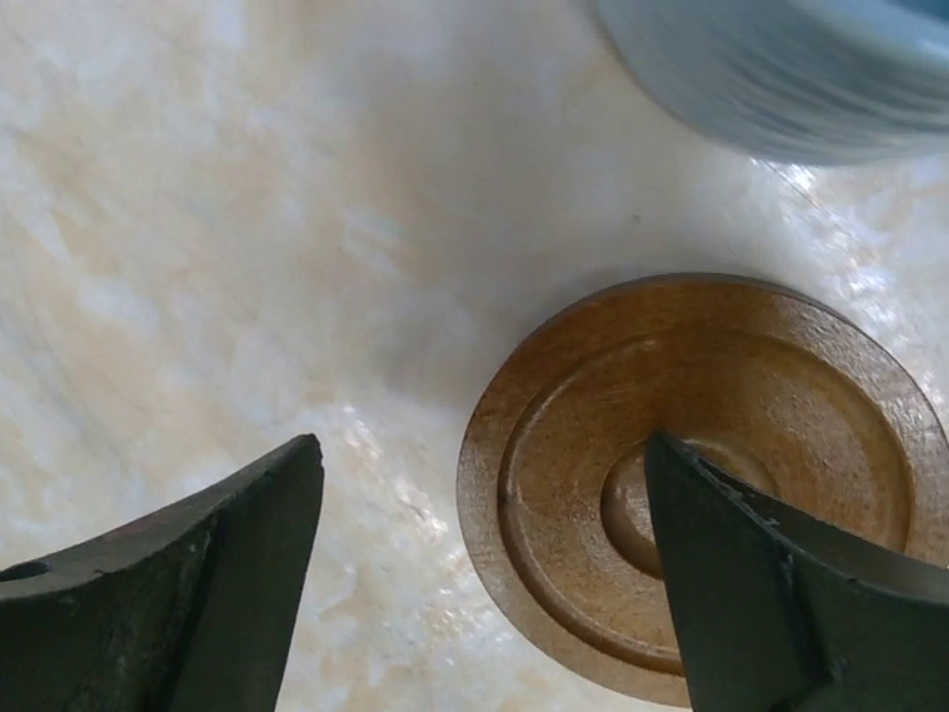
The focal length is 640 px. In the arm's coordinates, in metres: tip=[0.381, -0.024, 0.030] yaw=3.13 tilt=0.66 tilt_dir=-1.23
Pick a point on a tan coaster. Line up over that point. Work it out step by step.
Tan coaster: at (708, 356)
Spot straight below the gripper: (491, 438)
Error right in the picture ≈ 0.049 m
Error up in the picture ≈ 0.024 m
Picture right, in the arm's axes = (cos(yaw), sin(yaw)) = (cos(3.13), sin(3.13)) = (-1.000, 0.012)
Picture up, in the arm's axes = (-sin(yaw), cos(yaw)) = (-0.012, -1.000)
Move = error right * picture right + error up * picture up = 0.049 * (-1.000, 0.012) + 0.024 * (-0.012, -1.000) = (-0.049, -0.023) m
New position = tip + move = (0.381, -0.024) + (-0.049, -0.023) = (0.332, -0.047) m
Length of the move = sqrt((-0.049)^2 + (-0.023)^2) = 0.054 m
Already lined up (within 0.02 m)? 0.054 >= 0.02, so no
